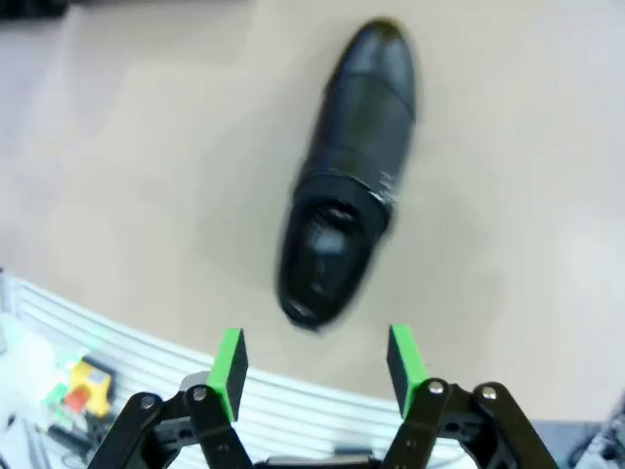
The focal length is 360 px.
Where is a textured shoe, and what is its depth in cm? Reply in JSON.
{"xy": [344, 195], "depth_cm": 22.6}
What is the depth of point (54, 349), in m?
0.540
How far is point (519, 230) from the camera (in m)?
0.322
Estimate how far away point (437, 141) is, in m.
0.308
